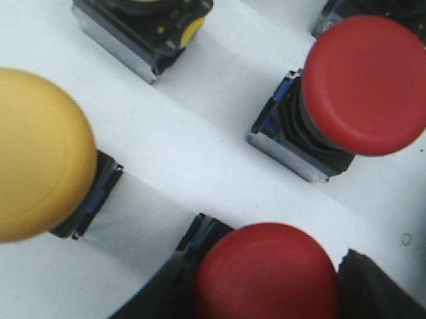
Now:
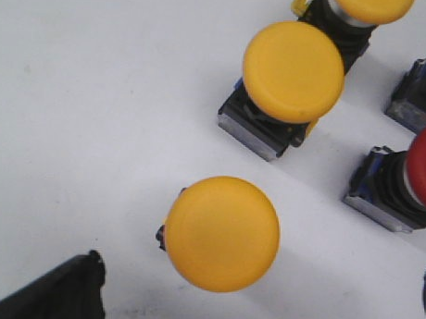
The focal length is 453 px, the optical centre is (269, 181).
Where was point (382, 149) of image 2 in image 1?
[296, 73]
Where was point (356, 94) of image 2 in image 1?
[275, 6]
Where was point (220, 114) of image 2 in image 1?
[74, 9]
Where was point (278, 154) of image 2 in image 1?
[155, 71]
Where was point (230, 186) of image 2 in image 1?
[12, 82]
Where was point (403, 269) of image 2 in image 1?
[320, 229]
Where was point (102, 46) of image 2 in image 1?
out of view
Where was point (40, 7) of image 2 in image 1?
out of view
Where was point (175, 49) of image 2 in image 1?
out of view
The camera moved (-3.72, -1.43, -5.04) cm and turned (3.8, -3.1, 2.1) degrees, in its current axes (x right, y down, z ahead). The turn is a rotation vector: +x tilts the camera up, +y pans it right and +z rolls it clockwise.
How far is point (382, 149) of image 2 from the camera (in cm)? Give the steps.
In image 1: (296, 73)
Lens distortion: small
With the camera's turn undone = (296, 73) rotated by (-3.8, 3.1, -2.1) degrees = (317, 103)
Shift in x = 317 - 382 = -65 px
Pixels from centre = 317 - 269 = 48 px
Depth = (focal length * move right - pixels from centre * move ahead) / shift = (453 * (-3.72) - 48 * (-5.04)) / (-65) = (-1685.16 - (-241.92)) / (-65) = -1443.24 / (-65) = 22.2 cm
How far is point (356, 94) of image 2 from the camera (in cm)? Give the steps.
In image 1: (275, 6)
Lens distortion: small
With the camera's turn undone = (275, 6) rotated by (-3.8, 3.1, -2.1) degrees = (293, 39)
Shift in x = 293 - 356 = -63 px
Pixels from centre = 293 - 269 = 24 px
Depth = (focal length * move right - pixels from centre * move ahead) / shift = (453 * (-3.72) - 24 * (-5.04)) / (-63) = (-1685.16 - (-120.96)) / (-63) = -1564.2 / (-63) = 24.8 cm
